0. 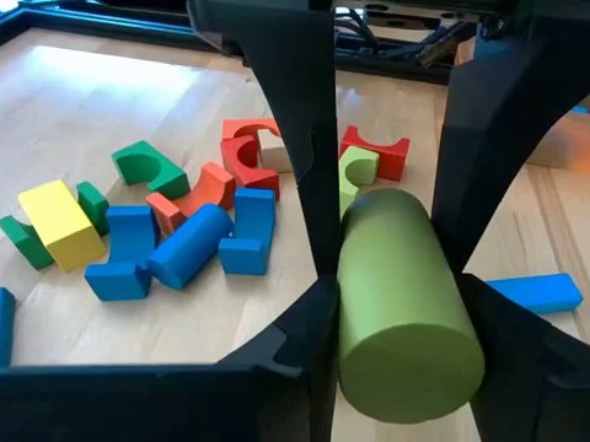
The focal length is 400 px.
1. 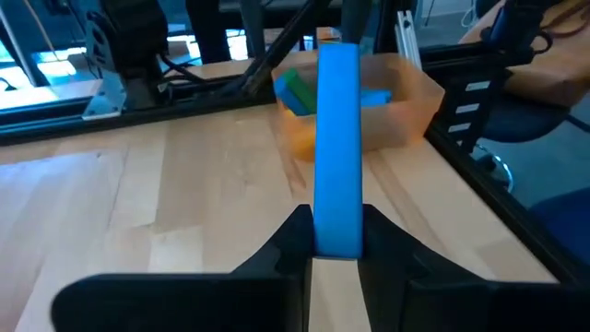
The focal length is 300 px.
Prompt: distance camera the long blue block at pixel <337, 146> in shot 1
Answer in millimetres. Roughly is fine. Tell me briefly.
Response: Roughly 103 millimeters.

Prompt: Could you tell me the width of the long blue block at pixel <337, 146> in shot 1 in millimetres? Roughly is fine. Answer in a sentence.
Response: My estimate is 15 millimeters.

